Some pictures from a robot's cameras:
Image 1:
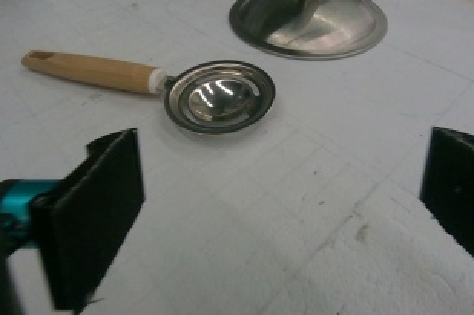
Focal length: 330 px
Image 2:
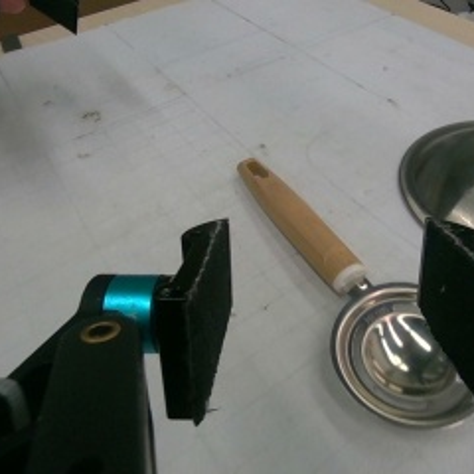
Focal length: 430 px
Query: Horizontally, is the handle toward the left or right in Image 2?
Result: Right
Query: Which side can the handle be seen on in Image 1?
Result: Left
